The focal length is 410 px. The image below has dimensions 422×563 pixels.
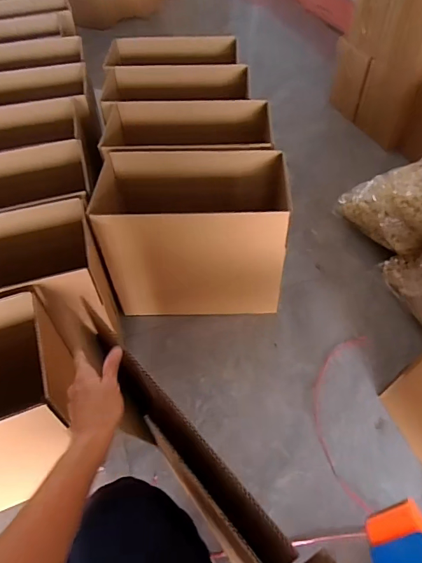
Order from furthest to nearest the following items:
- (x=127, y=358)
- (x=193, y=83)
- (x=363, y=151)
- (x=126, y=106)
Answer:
(x=363, y=151), (x=193, y=83), (x=126, y=106), (x=127, y=358)

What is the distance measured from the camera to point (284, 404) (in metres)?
0.943

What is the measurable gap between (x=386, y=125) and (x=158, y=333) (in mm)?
1157

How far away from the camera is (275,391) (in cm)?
96.2

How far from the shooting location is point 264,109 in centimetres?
108.8

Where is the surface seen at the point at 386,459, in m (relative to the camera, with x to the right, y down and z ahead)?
(0.372, 0.377, 0.853)

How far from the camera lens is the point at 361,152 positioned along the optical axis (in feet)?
5.004

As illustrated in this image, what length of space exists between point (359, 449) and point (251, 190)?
0.648 m

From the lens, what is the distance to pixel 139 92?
1238 mm

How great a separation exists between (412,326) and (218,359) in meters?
0.487

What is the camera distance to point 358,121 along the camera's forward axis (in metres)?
1.642

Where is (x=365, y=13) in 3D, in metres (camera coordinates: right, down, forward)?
(0.530, -0.919, 1.411)

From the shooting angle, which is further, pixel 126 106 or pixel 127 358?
pixel 126 106

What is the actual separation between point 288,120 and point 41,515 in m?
1.844

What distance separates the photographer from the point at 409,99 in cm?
140.4

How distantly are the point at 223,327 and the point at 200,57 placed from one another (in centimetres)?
86.6

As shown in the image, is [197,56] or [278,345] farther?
[197,56]

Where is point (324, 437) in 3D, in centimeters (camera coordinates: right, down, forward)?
(25.1, 34.6, 89.7)

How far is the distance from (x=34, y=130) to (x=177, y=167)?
23.70 inches

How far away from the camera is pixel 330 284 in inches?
45.59

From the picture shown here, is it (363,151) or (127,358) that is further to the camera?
(363,151)

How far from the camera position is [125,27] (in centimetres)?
224.4

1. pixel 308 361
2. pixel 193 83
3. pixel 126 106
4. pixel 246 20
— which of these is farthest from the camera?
pixel 246 20
